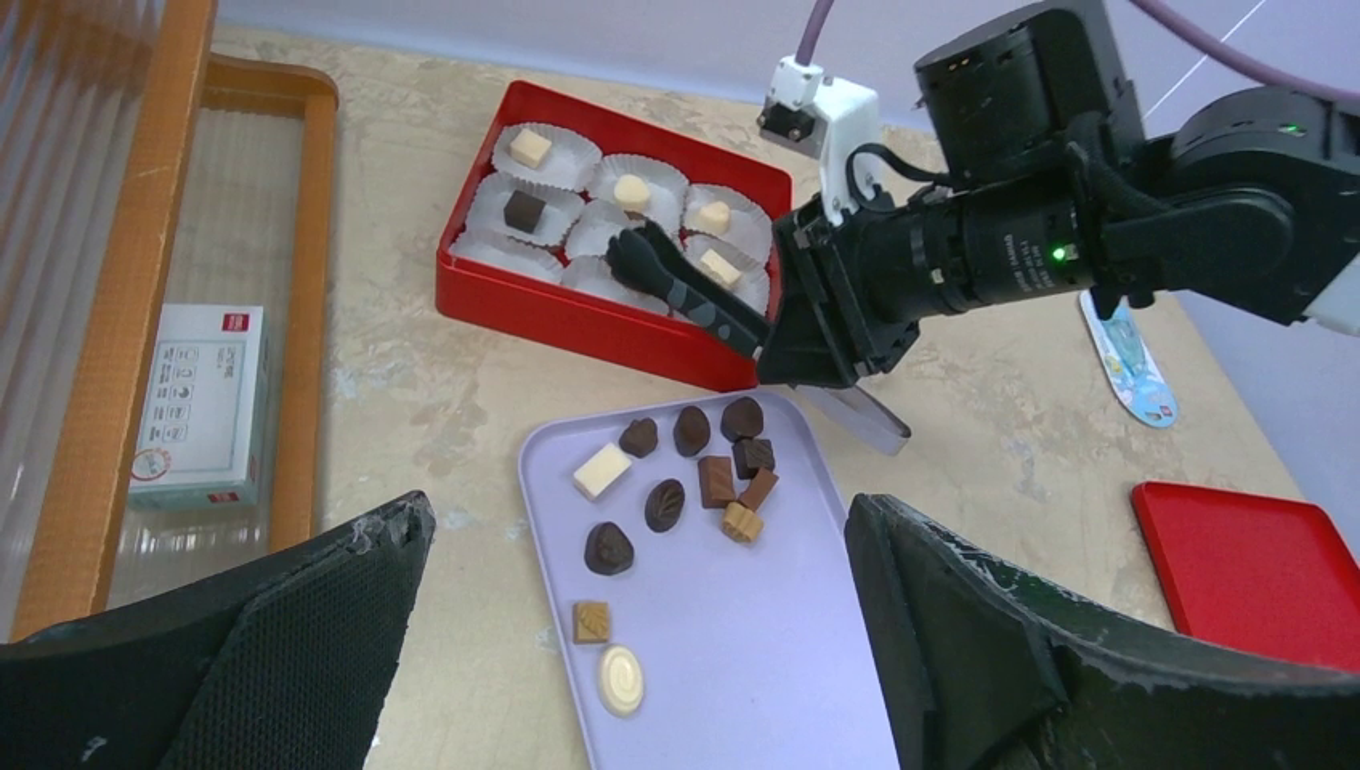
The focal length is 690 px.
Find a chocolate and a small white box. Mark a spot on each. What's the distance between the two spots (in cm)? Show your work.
Chocolate: pixel (607, 541), depth ≈ 42.5 cm
Small white box: pixel (201, 437), depth ≈ 34.8 cm
Offset in the image plane ≈ 21.0 cm
Depth offset = 42.5 - 34.8 = 7.7 cm
Total distance = √(offset in the image plane² + depth offset²) = √(21.0² + 7.7²) = 22.4 cm
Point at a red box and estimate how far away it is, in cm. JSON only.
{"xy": [488, 297], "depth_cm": 46.8}
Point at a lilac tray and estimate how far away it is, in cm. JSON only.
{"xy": [738, 621], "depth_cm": 44.0}
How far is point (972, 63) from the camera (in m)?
0.269
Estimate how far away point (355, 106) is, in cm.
56.4
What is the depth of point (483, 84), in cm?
62.7
